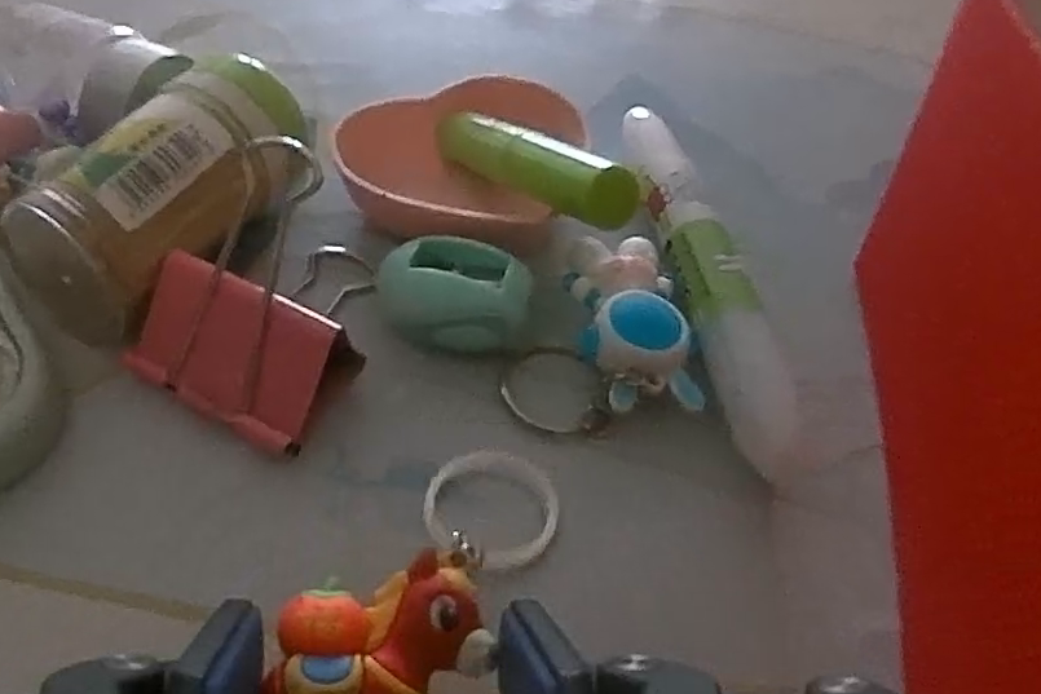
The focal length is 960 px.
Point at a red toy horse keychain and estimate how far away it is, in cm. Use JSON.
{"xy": [357, 667], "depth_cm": 13.0}
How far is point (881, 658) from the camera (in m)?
0.184
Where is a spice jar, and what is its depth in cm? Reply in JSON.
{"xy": [171, 177], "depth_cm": 22.3}
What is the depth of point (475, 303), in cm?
22.3
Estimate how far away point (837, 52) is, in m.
0.344
